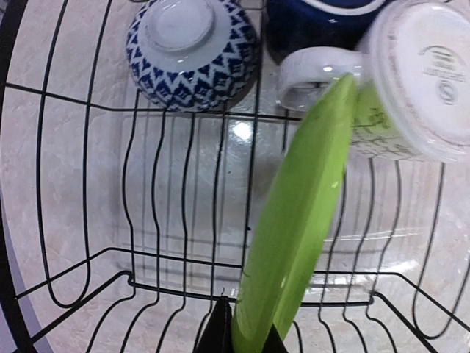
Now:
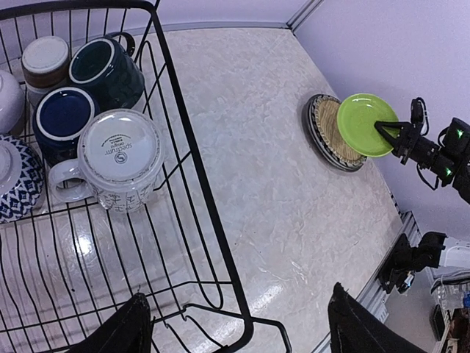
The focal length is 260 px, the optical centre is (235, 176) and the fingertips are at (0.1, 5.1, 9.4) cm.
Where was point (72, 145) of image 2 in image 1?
[334, 25]
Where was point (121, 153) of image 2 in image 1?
[448, 84]
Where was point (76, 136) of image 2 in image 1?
[353, 13]
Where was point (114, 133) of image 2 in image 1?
[441, 42]
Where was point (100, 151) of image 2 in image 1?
[416, 62]
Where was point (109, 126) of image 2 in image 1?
[435, 25]
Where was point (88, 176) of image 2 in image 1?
[384, 97]
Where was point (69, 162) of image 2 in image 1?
[342, 52]
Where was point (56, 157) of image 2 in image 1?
[294, 34]
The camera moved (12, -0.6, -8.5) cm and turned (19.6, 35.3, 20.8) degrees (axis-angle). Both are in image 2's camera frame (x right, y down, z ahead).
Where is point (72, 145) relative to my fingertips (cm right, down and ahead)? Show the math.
Match in image 1: (334, 25)
Lens distortion: too large to triangulate
Depth by eye ≈ 23.5 cm
Right of the camera ≈ -17.2 cm
Down from the camera ≈ -3.3 cm
Offset = (right, down, depth) − fingertips = (-17.2, -3.3, 23.5) − (0.1, 5.1, 9.4) = (-17.3, -8.4, 14.1) cm
If I closed now, would that point be between the fingertips? no
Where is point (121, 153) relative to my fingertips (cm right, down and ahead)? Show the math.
Match in image 1: (448, 84)
Lens distortion: too large to triangulate
Depth by eye ≈ 22.2 cm
Right of the camera ≈ -10.4 cm
Down from the camera ≈ -2.2 cm
Offset = (right, down, depth) − fingertips = (-10.4, -2.2, 22.2) − (0.1, 5.1, 9.4) = (-10.5, -7.3, 12.8) cm
If I closed now, would that point be between the fingertips? no
